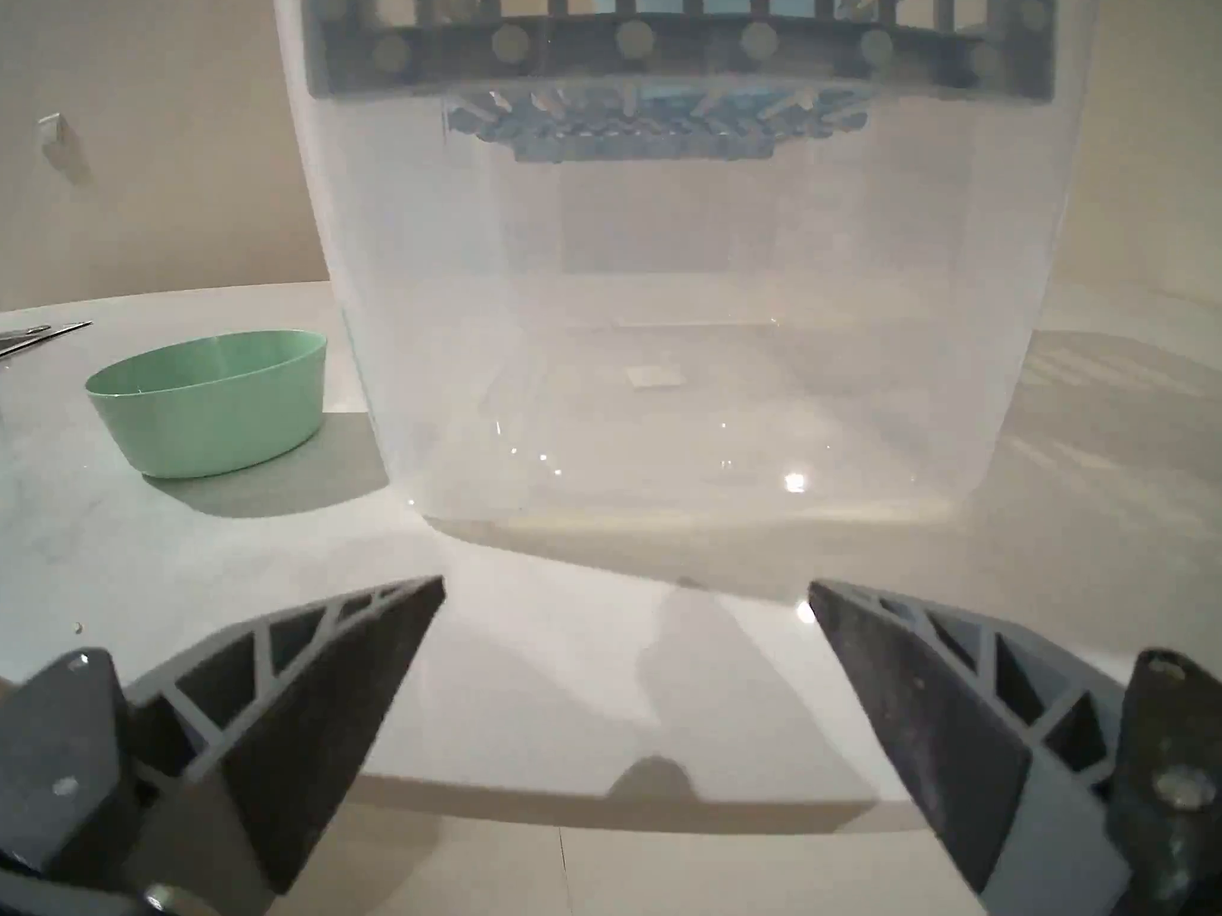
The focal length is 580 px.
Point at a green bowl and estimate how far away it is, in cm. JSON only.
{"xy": [210, 403], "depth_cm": 22.8}
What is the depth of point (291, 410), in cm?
26.3
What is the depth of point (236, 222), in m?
1.130
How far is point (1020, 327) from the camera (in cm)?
18.4
